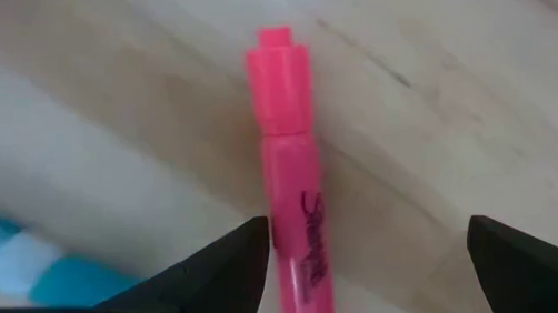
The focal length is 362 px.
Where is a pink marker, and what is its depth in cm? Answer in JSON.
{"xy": [291, 196], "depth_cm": 10.3}
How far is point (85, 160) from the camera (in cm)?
11.0
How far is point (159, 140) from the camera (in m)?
0.11
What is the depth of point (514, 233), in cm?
9.0
